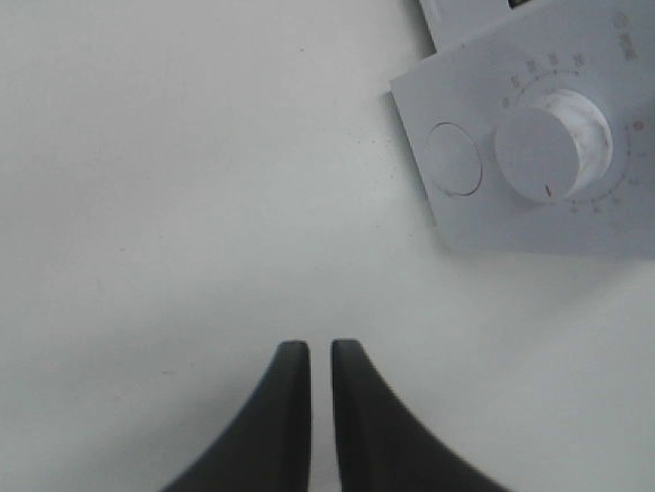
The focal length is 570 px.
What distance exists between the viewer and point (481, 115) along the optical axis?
0.747 feet

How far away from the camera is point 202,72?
0.801 feet

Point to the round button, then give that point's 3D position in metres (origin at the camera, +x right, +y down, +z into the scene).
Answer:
(453,161), at (0.056, -0.038, 0.255)

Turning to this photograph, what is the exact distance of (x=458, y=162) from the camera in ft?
0.827

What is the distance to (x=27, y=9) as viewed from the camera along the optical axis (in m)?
0.215

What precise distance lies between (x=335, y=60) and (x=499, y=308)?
0.169 m

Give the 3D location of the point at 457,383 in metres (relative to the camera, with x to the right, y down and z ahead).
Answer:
(0.073, 0.077, 0.324)

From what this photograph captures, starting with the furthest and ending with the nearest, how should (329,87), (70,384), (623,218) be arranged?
1. (329,87)
2. (70,384)
3. (623,218)

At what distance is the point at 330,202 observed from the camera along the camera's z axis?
0.286 meters

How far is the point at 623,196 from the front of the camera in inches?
7.38

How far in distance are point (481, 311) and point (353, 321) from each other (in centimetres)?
8.3

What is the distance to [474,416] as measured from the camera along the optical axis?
0.330 m

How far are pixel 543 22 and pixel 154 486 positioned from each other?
9.26 inches

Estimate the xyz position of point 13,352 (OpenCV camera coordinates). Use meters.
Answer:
(-0.121, 0.041, 0.220)

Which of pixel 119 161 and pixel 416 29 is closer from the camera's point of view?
pixel 119 161

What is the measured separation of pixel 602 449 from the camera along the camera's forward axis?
38.1 centimetres

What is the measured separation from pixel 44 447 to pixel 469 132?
0.213m

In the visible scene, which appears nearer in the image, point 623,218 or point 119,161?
point 623,218
